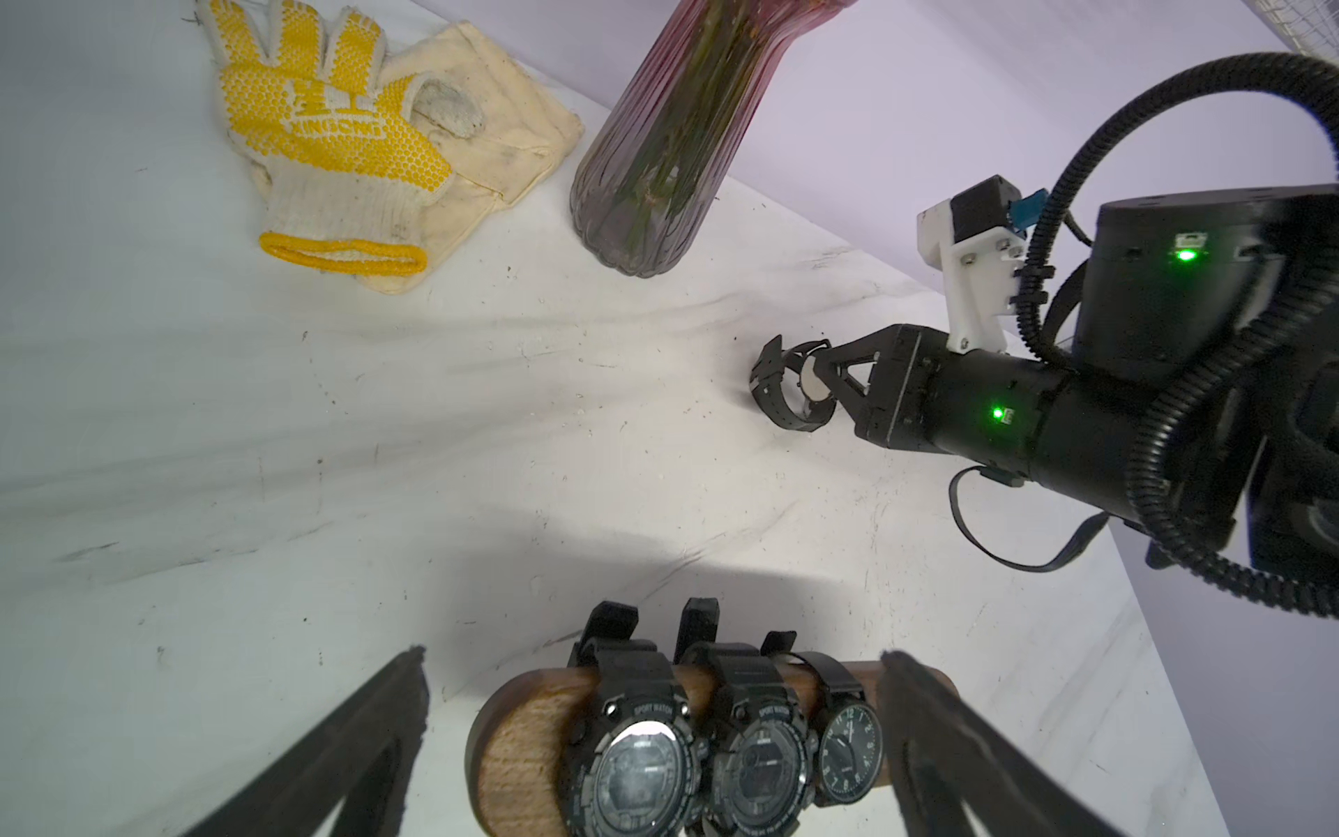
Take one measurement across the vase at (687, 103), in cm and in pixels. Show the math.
Actual size ≈ 7.5 cm
Opposite edges: (638, 71), (740, 139)
Size in pixels = sqrt((740 - 638)^2 + (139 - 71)^2) = 123 px
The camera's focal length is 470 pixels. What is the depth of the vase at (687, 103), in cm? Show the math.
Depth = focal length * actual size / size in pixels = 470 * 7.5 / 123 = 28.7 cm
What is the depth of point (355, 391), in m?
0.255
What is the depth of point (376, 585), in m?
0.227
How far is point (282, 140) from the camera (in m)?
0.263
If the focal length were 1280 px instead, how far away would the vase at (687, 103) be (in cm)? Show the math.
Depth = focal length * actual size / size in pixels = 1280 * 7.5 / 123 = 78.0 cm
